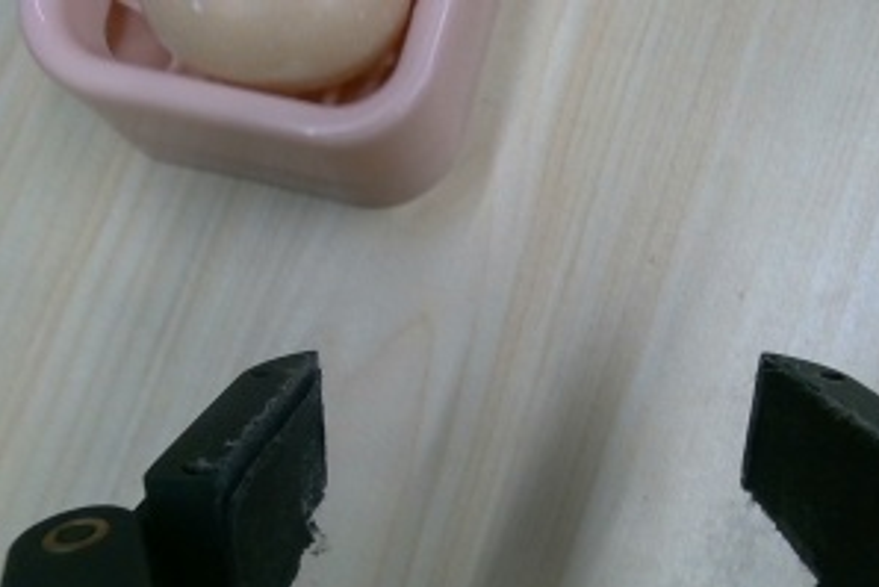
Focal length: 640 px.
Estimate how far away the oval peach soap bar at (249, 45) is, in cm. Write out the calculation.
True size ≈ 4.2 cm
Opposite edges: (166, 45), (390, 45)
Size in the image = 390 - 166 = 224 px
Depth = focal length × true size / size in the image = 640 × 4.2 / 224 = 12.0 cm
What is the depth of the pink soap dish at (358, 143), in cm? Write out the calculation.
True size ≈ 7.7 cm
Opposite edges: (87, 103), (470, 103)
Size in the image = 470 - 87 = 383 px
Depth = focal length × true size / size in the image = 640 × 7.7 / 383 = 12.9 cm
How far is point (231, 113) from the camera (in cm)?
12.0
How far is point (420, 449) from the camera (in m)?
0.145
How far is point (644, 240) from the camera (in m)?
0.146
